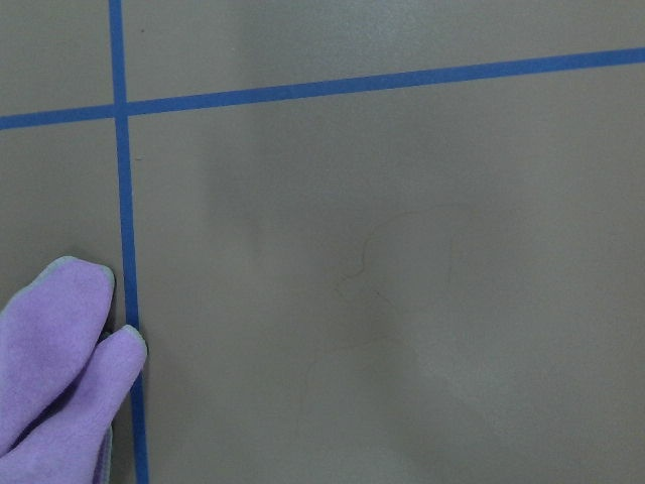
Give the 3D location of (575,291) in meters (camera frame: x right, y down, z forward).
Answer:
(0.169, 0.034, 0.312)

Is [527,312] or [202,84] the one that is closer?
[527,312]

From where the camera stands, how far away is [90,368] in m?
0.318

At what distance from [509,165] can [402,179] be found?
0.072 metres

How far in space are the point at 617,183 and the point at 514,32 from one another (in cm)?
12.2

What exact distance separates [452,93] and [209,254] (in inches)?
8.07

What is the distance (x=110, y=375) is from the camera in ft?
1.016

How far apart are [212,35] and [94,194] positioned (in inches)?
5.73

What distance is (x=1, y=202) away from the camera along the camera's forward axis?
14.01 inches

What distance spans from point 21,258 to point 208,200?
6.06 inches

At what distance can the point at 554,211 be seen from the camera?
313 millimetres

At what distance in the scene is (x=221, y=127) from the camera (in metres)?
0.337

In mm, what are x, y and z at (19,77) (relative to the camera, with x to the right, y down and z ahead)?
(-232, -125, 354)

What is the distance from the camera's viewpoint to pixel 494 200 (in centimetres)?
31.7

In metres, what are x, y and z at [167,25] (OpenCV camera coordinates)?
(-0.114, -0.157, 0.341)

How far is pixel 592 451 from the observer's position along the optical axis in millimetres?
310

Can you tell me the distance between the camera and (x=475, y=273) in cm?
31.9

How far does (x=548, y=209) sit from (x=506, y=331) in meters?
0.087

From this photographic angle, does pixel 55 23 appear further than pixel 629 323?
Yes

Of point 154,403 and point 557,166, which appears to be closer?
point 557,166

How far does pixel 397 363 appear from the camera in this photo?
0.324 meters
